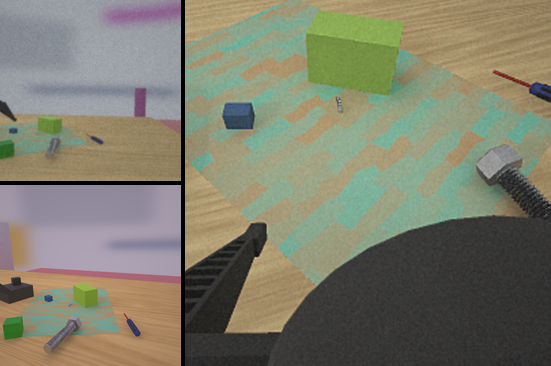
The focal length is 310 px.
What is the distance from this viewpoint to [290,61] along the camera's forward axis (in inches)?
14.79

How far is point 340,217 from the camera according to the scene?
0.26 metres

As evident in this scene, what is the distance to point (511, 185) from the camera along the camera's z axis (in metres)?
0.27

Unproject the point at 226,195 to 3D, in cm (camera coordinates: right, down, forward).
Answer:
(-12.4, 1.1, 25.5)

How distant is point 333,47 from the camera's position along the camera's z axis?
0.32 metres

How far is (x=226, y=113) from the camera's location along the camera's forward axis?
11.24 inches

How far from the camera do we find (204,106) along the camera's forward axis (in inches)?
12.39

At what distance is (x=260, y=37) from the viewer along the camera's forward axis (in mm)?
402

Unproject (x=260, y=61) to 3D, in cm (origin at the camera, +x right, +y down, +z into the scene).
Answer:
(-13.5, -14.9, 37.0)

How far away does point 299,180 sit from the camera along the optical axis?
0.27 m

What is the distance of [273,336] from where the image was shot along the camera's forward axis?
6.0cm

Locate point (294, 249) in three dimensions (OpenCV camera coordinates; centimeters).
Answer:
(-5.8, 5.2, 23.4)
